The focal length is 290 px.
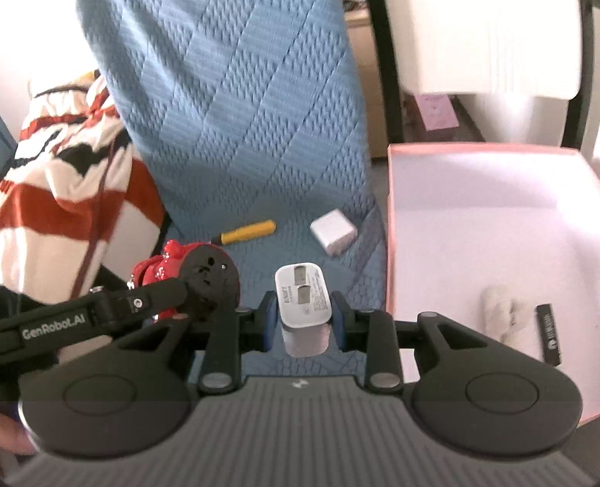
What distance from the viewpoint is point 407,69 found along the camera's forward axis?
0.258 meters

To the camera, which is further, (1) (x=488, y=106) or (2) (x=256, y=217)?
(1) (x=488, y=106)

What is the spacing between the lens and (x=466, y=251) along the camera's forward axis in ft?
1.082

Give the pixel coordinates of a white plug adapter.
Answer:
(304, 296)

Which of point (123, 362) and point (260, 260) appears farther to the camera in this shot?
point (260, 260)

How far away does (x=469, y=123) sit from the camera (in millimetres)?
883

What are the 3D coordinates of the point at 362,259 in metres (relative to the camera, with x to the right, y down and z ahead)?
(0.086, 0.022, 0.391)

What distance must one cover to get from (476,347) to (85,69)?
127.2cm

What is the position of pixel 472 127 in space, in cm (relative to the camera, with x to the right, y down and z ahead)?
(64.5, -42.6, 86.9)

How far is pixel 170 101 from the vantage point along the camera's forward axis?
30.0 centimetres

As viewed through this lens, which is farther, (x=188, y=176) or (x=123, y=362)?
(x=188, y=176)

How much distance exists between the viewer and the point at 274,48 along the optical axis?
244mm

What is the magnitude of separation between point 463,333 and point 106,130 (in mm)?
612

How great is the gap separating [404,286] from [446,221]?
0.379ft

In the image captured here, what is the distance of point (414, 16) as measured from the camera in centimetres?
20.5

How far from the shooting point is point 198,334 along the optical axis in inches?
3.25

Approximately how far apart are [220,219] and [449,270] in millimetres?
351

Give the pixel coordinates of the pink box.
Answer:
[392,241]

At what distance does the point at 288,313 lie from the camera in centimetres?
12.2
